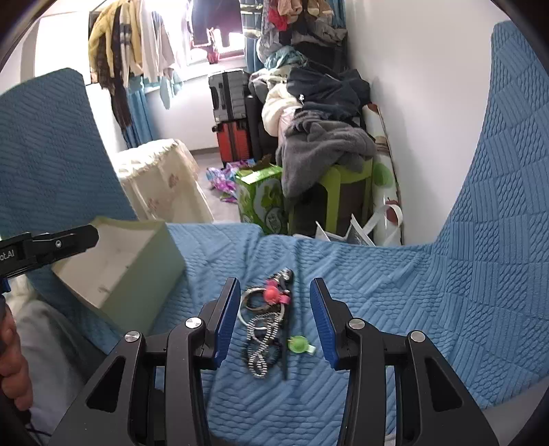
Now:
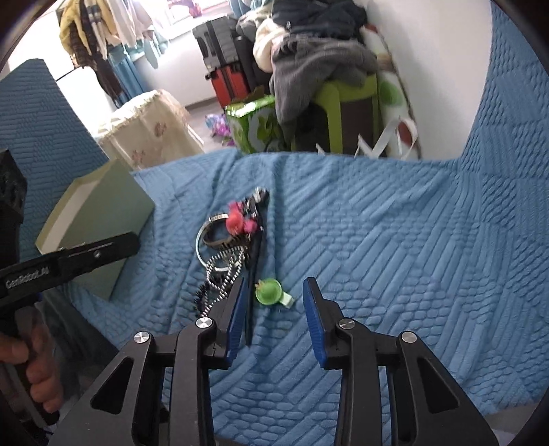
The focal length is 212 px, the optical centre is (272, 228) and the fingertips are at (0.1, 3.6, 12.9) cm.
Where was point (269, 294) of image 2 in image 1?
[299, 346]
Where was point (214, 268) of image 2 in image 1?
[255, 327]
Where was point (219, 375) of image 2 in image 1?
[262, 401]
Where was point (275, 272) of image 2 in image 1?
[301, 331]
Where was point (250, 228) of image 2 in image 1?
[284, 301]
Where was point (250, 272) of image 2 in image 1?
[284, 331]
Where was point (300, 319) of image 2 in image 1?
[320, 362]
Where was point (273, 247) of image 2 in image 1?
[300, 315]
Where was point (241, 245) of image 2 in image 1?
[275, 311]
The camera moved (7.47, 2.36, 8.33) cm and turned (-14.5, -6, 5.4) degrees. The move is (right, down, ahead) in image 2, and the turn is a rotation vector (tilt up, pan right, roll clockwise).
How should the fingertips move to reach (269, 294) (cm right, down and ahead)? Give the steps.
Same point in image 1: (299, 346)
Lens distortion: too large to triangulate
Depth by eye ≈ 17.8 cm
Right of the camera ≈ -0.2 cm
Down from the camera ≈ 5.7 cm
From the fingertips = (right, down, depth) - fingertips = (-0.2, 5.7, 17.8) - (0.1, 3.6, 12.9) = (-0.3, 2.1, 4.9) cm
Would closing now pinch that exact spot? no
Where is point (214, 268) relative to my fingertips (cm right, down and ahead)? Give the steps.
Same point in image 1: (255, 327)
Lens distortion: small
Without the rotation = (255, 327) rotated by (14.5, 6, -5.4) degrees = (284, 267)
Parallax in x = 284 - 214 = 70 px
Pixels from centre = 284 - 272 = 12 px
Depth = (focal length * move right - pixels from centre * move ahead) / parallax = (212 * 7.47 - 12 * 8.33) / 70 = (1583.64 - 99.96) / 70 = 1483.68 / 70 = 21.2 cm
Right of the camera ≈ -5.9 cm
Down from the camera ≈ 4.1 cm
From the fingertips = (right, down, depth) - fingertips = (-5.9, 4.1, 21.2) - (0.1, 3.6, 12.9) = (-6.0, 0.5, 8.3) cm
Would closing now pinch that exact spot? no
